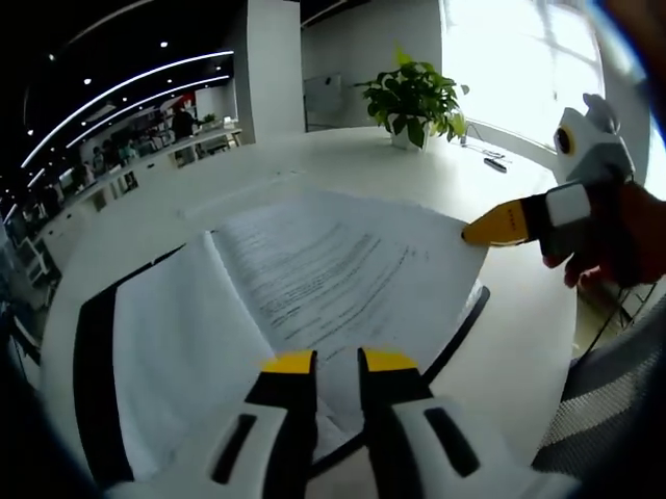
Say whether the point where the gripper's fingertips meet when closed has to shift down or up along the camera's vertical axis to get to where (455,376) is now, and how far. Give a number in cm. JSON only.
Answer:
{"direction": "down", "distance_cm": 4.0}

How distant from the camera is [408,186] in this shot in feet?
1.342

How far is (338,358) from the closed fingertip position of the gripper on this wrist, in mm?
33

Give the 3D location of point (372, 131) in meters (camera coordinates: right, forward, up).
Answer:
(0.198, 1.064, 0.648)

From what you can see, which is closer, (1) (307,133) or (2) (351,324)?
(2) (351,324)

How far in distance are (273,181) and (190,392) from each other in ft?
1.395

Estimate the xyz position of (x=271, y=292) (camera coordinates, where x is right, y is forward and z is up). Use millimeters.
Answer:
(-59, 192, -39)

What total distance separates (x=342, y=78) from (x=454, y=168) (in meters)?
2.899

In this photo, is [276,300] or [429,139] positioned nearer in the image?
[276,300]

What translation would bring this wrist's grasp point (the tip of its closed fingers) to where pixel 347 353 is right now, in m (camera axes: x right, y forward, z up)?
(0.005, 0.030, -0.016)

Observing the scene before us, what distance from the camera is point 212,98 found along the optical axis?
15.140 feet

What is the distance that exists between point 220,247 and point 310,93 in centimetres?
367.9

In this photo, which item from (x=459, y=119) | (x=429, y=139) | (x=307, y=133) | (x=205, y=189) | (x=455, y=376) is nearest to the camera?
(x=455, y=376)

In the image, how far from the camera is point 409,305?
17.2cm

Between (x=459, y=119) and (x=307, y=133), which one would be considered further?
(x=307, y=133)

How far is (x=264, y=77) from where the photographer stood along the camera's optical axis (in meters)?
1.952

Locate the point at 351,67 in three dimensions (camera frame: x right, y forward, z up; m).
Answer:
(0.211, 2.228, 2.511)

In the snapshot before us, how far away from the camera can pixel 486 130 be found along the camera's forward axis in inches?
59.97

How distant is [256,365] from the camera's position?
0.453 ft

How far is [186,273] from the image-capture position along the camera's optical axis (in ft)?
0.710

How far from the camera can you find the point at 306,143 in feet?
2.560

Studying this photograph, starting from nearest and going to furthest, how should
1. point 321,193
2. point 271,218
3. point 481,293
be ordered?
point 481,293 → point 271,218 → point 321,193

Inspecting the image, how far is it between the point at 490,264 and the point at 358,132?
1.001 metres

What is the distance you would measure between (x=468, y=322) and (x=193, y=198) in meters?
0.553

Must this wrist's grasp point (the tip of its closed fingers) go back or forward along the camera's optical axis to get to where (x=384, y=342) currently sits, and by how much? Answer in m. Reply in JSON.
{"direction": "forward", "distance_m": 0.035}

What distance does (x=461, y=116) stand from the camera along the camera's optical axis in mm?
564

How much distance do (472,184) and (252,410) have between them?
0.575 metres
